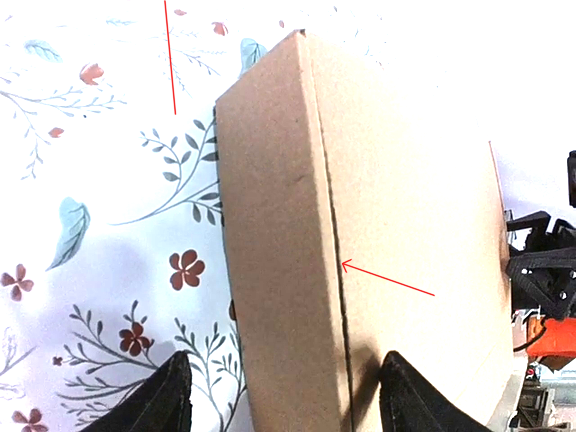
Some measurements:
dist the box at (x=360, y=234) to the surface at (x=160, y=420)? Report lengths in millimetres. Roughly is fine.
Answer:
82mm
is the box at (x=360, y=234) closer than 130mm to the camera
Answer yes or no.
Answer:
Yes
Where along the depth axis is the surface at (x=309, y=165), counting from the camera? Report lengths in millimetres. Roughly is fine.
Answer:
90mm
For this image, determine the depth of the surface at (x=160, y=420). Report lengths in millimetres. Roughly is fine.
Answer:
66mm
